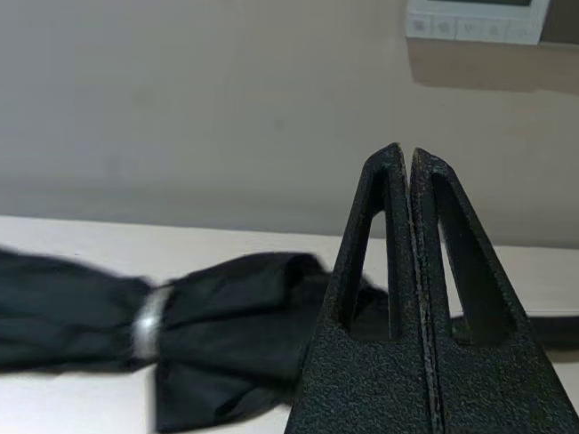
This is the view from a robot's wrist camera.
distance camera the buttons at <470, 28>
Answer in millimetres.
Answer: 344 millimetres
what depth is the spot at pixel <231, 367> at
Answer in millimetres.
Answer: 348 millimetres
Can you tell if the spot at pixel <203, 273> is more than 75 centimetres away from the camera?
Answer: nope
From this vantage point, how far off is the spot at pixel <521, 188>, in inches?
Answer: 17.6 inches
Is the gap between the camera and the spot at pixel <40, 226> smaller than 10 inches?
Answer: nope
